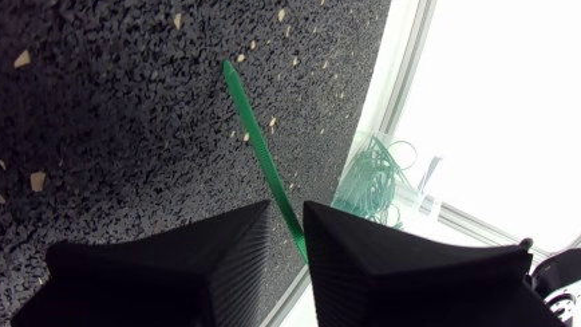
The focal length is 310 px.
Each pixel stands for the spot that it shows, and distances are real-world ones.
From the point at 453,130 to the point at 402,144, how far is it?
0.669 ft

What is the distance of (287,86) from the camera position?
150 mm

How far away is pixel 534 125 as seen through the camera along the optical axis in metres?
0.557

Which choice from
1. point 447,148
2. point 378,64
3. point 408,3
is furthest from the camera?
point 447,148

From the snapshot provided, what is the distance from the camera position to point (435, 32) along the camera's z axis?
1.917 ft

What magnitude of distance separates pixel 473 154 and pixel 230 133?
75.7cm

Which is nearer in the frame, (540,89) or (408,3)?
(408,3)

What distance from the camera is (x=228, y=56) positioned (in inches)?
3.91

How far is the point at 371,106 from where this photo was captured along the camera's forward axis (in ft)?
1.627

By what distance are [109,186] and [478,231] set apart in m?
0.935

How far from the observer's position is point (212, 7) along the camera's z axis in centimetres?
8.0

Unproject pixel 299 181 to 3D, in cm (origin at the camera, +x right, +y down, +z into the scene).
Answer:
(0.7, 1.5, 25.2)

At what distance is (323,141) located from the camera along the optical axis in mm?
260

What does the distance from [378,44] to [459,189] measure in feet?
2.157

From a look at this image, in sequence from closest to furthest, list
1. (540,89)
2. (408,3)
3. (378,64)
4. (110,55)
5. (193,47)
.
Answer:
(110,55)
(193,47)
(378,64)
(408,3)
(540,89)

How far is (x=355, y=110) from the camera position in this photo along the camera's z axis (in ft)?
1.057

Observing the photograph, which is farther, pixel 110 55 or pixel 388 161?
pixel 388 161

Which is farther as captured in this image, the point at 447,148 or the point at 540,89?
the point at 447,148

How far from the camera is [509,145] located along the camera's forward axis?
0.621 m

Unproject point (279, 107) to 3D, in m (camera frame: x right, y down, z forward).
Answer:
(-0.006, -0.028, 0.154)

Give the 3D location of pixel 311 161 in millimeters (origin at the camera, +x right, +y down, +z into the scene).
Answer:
(17, -2, 255)

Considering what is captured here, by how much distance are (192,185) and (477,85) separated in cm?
69.8
